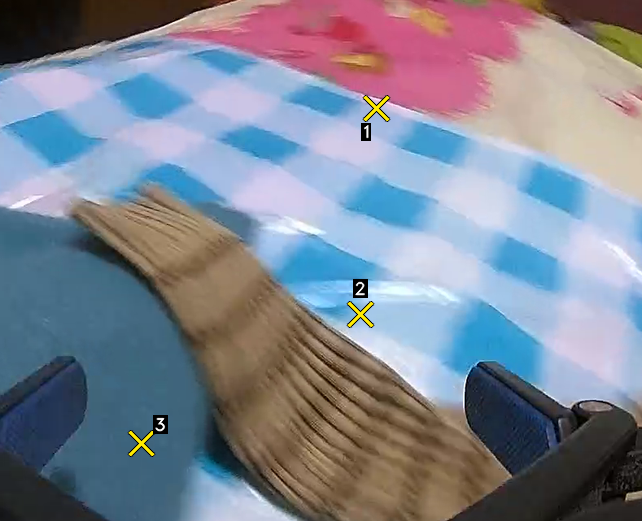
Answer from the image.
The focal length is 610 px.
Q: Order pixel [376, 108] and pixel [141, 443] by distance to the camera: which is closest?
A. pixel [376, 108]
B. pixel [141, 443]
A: B
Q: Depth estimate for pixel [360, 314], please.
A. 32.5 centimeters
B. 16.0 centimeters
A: A
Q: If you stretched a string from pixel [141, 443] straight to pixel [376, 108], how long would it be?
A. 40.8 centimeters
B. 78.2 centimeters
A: A
